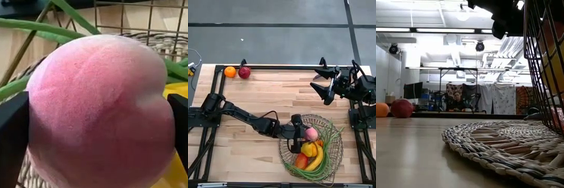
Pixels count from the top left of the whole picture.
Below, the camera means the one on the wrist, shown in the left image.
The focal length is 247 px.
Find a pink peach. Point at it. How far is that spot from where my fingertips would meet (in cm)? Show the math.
Where the fingertips would meet: pixel (104, 105), depth ≈ 11.0 cm
Pink peach: pixel (99, 106), depth ≈ 8.3 cm
Ahead = object depth - fingertip depth = 8.3 - 11.0 = -2.7 cm
Right of the fingertips ≈ -0.4 cm
Down from the fingertips ≈ -0.4 cm
Straight-line distance = sqrt(ahead^2 + right^2 + down^2) = sqrt((-2.7)^2 + (-0.4)^2 + (-0.4)^2) = 2.8 cm
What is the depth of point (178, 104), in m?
0.095
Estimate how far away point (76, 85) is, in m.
0.088
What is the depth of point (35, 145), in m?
0.090
